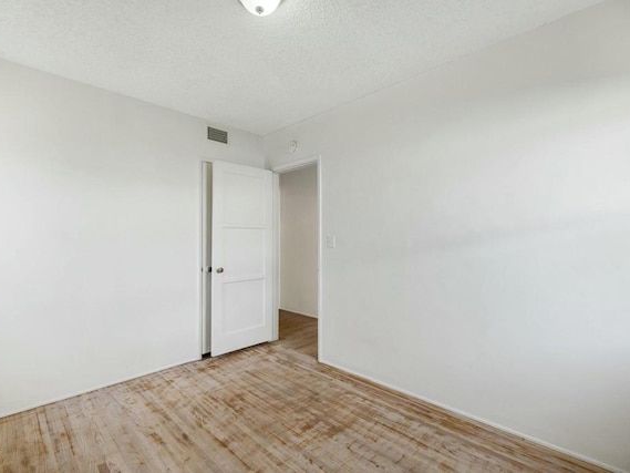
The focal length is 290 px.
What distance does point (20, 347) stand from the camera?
6.92 feet

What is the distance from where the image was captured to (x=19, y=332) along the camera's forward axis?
2104 mm

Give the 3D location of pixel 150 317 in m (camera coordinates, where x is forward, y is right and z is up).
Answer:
(2.76, -1.59, -0.77)

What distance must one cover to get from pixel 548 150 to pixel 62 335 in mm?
3744

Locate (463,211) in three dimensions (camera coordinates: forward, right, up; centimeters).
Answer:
(220, 108, 19)

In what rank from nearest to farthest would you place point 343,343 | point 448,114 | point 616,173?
point 616,173 → point 448,114 → point 343,343

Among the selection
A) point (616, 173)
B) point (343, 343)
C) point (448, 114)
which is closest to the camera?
point (616, 173)

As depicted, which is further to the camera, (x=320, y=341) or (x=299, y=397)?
(x=320, y=341)

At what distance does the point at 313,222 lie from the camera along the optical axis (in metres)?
5.02

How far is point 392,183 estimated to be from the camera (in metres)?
2.58

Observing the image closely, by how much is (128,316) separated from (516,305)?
3108 mm

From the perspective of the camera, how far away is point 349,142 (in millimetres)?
2879

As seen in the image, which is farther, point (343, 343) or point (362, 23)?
point (343, 343)

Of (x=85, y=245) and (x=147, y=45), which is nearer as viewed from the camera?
(x=147, y=45)

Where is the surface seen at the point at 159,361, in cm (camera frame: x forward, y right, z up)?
(282, -152, -122)

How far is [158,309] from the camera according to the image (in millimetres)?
2818

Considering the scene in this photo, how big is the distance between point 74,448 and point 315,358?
6.75 ft

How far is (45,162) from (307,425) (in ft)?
9.20

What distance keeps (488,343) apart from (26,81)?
3918 millimetres

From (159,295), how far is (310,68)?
8.09 ft

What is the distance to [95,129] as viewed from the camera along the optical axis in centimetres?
247

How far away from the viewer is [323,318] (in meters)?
3.07

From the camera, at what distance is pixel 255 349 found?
340 centimetres
